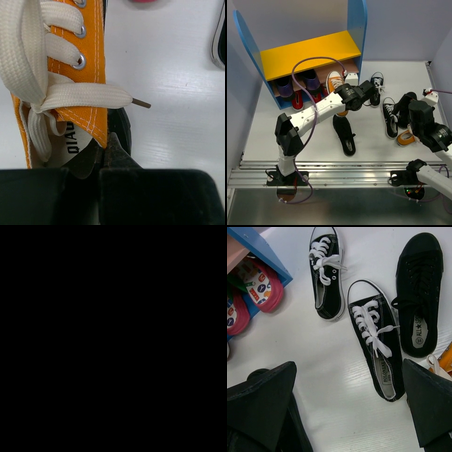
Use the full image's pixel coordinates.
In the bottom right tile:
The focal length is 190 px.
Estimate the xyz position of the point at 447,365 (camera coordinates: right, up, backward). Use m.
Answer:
(0.169, -0.040, -0.275)

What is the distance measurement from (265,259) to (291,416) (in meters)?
0.346

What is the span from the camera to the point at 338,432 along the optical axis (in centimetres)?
37.6

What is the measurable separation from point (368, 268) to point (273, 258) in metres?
0.246

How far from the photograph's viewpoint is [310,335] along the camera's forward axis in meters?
0.451

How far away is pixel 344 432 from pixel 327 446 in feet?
0.151

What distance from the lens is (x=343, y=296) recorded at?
1.386 feet

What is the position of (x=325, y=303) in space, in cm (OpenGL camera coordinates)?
(-2.7, 7.2, -37.4)

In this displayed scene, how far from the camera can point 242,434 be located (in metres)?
0.083

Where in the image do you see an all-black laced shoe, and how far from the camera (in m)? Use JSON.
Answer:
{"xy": [420, 288], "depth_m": 0.296}

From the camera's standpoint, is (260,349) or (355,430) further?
(260,349)

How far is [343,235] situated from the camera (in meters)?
0.474

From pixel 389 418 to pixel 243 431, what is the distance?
1.029 feet

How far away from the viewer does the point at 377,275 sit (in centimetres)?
41.4

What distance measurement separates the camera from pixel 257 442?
0.095 meters

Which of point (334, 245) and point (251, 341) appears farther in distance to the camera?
point (251, 341)

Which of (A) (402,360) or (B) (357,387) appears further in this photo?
(B) (357,387)

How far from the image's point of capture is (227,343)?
550mm
